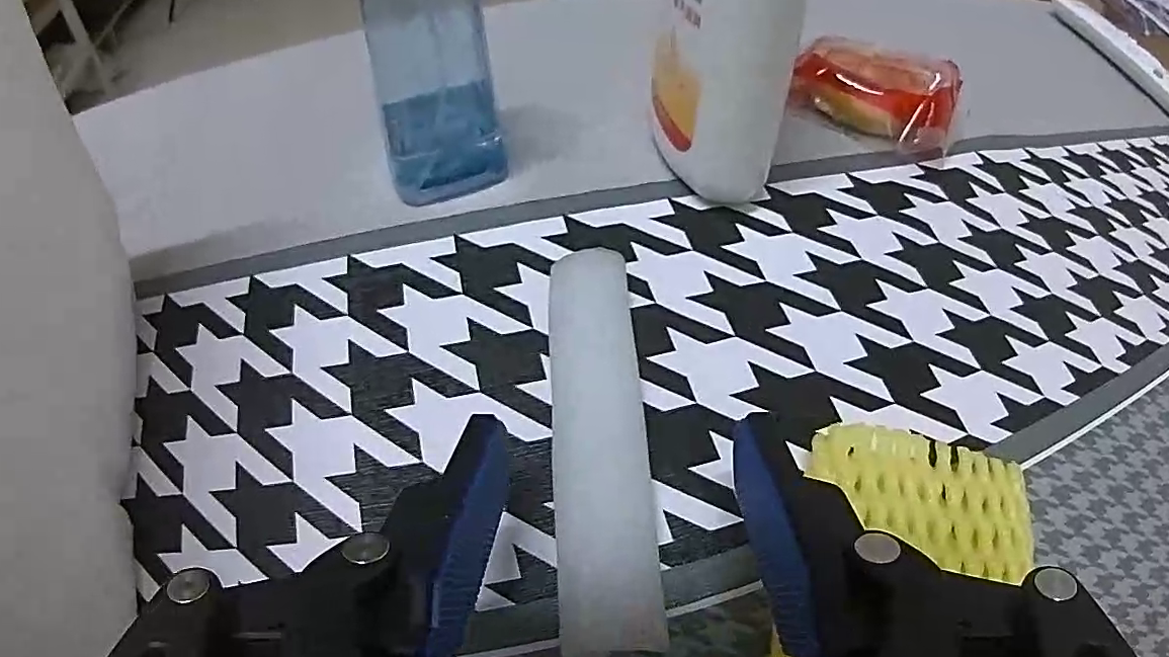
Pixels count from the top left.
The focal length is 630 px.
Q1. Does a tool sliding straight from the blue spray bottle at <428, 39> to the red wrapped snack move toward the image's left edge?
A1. no

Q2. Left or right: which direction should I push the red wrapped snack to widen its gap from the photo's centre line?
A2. right

